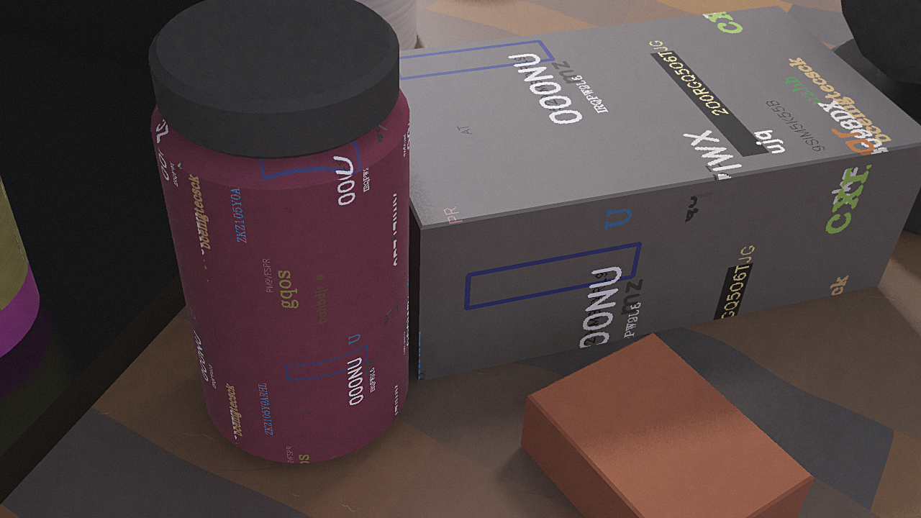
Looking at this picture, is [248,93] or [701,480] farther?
[701,480]

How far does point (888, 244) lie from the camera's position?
1.106 feet

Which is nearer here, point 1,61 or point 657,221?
point 657,221

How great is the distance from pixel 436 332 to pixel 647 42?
0.14m

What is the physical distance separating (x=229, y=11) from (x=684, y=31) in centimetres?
18.9

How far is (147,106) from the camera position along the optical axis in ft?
1.30

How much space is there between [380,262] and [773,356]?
5.93 inches

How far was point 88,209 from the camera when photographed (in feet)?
1.13

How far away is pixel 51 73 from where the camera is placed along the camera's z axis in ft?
1.35

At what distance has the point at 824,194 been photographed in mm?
310

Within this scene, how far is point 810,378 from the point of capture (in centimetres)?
31.7

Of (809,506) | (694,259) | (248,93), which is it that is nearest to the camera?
(248,93)

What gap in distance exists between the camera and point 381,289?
250 mm

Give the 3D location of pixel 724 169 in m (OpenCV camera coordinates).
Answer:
(0.079, -0.027, 0.294)

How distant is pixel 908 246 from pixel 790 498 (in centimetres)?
15.5

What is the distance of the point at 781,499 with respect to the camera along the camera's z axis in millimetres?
253

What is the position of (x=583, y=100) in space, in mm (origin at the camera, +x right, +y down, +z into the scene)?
(40, -52, 320)
